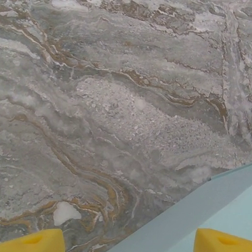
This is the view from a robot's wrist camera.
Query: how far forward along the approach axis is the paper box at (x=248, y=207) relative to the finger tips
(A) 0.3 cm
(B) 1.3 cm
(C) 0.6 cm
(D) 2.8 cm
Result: D
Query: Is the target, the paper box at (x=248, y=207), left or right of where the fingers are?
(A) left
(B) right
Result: B
